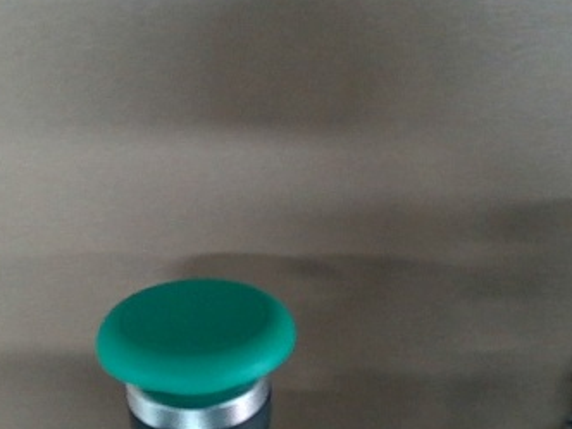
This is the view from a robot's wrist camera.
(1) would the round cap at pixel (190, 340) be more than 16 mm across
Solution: yes
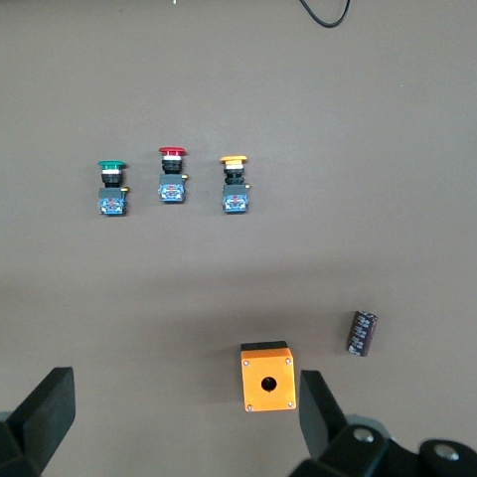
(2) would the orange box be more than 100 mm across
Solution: no
